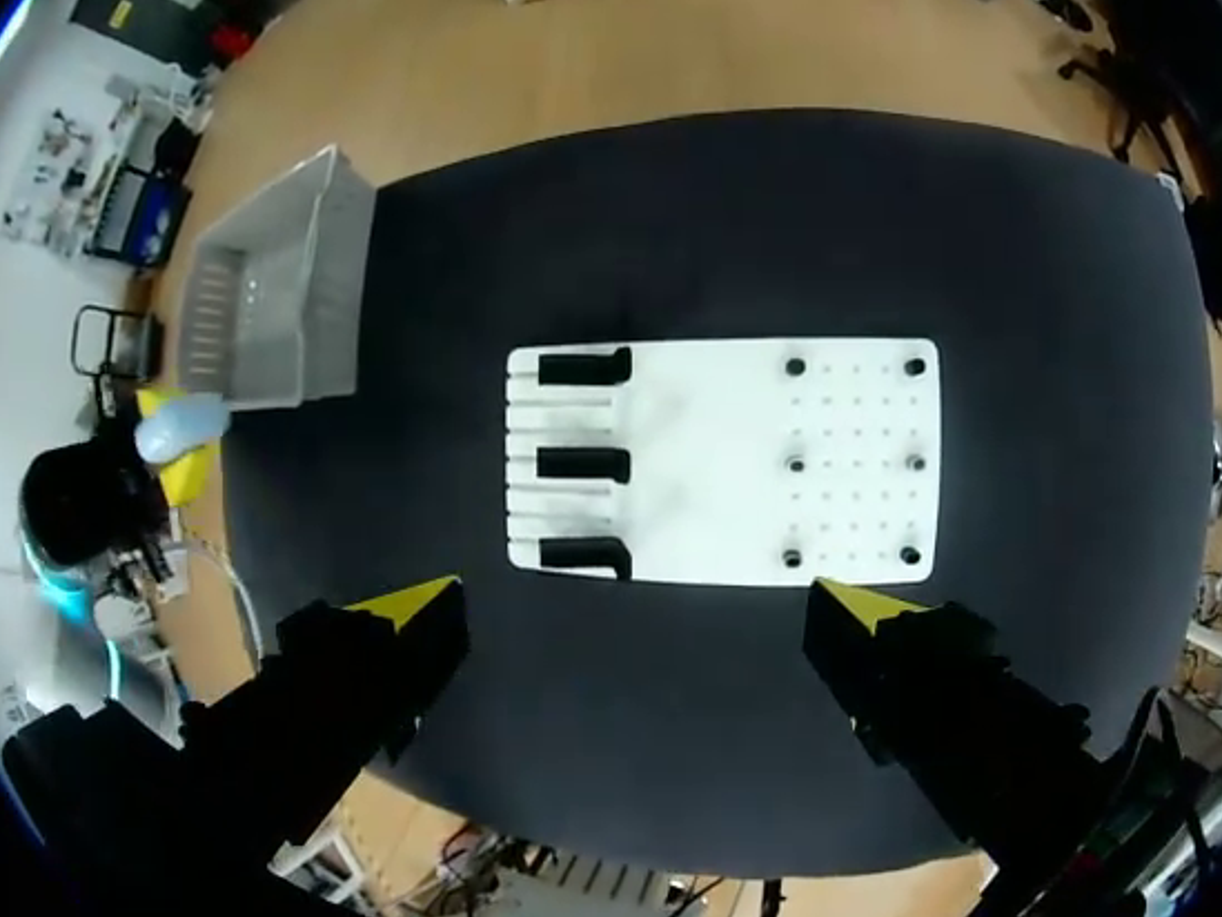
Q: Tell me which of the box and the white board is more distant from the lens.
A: the box
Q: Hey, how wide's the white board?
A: approx. 159 millimetres
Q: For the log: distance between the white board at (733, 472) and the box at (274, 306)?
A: approx. 546 millimetres
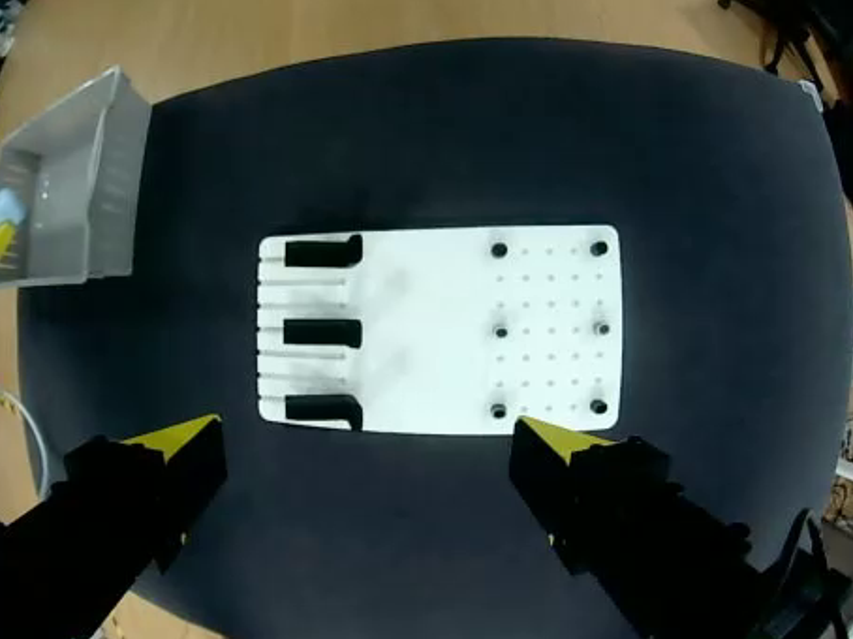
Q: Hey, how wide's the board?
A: approx. 159 millimetres
